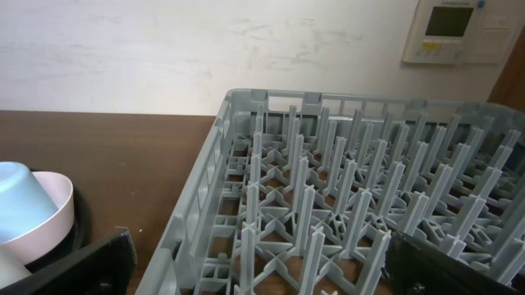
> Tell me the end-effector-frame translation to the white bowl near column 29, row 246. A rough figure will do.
9 inches to the left, 5 inches down and 5 inches forward
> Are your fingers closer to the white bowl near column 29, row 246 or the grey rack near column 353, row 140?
The white bowl
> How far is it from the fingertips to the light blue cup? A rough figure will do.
Approx. 11 inches
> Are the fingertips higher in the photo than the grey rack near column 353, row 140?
No
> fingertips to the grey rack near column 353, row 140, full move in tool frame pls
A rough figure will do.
6 inches to the right, 4 inches down and 14 inches forward
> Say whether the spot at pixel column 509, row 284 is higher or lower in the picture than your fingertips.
Lower
